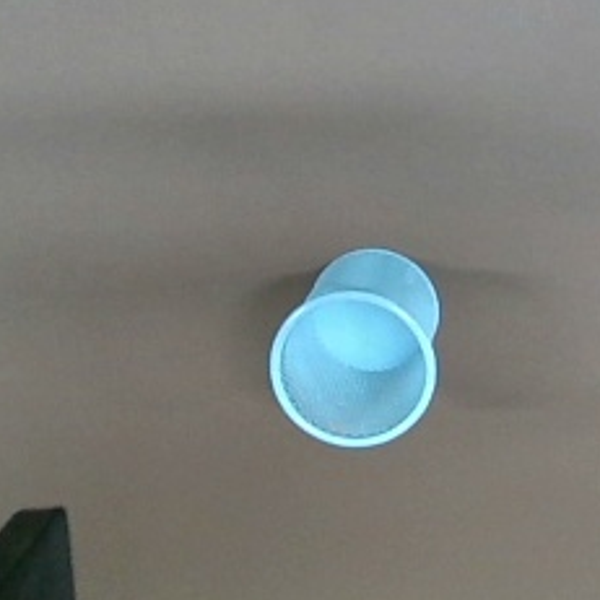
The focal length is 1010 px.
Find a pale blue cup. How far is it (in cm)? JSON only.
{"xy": [357, 372], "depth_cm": 62.3}
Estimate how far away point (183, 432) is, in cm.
66.0
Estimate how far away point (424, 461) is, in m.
0.656
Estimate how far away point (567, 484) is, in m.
0.655
